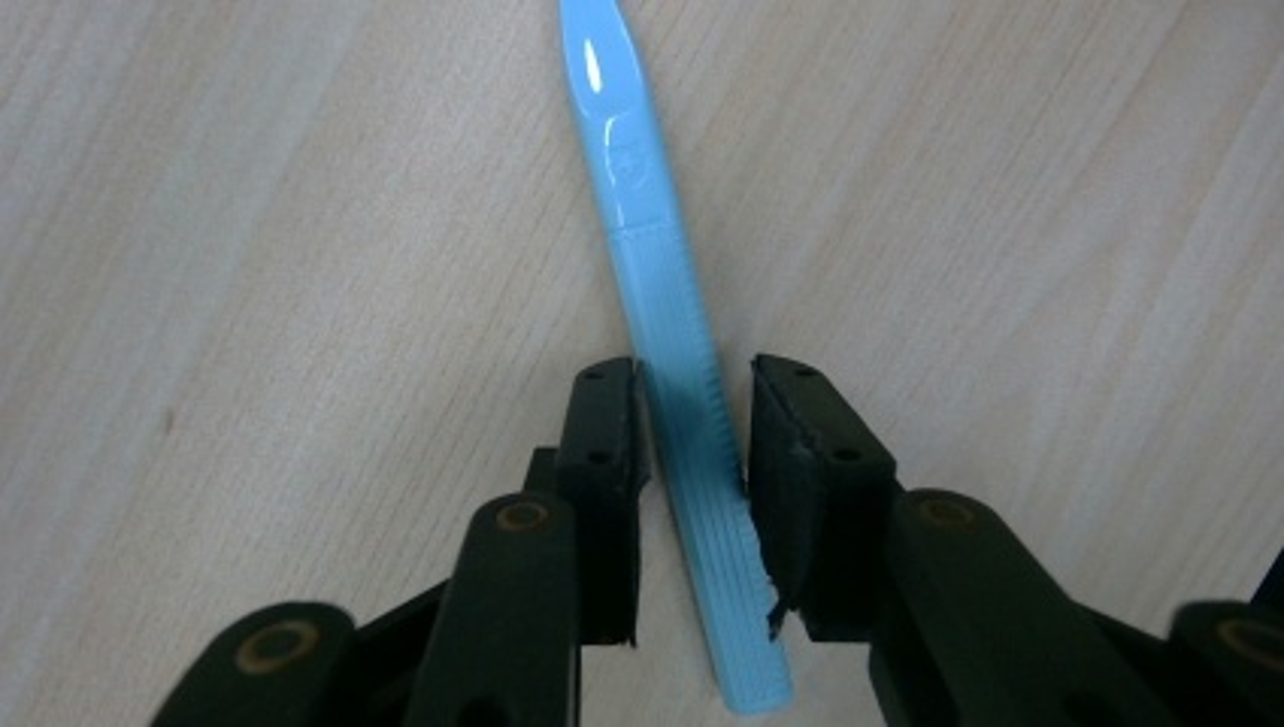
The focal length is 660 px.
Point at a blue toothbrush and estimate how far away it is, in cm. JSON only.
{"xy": [622, 140], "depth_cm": 10.1}
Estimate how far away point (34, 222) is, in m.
0.101
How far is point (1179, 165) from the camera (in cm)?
11.7
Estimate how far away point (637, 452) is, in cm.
8.4
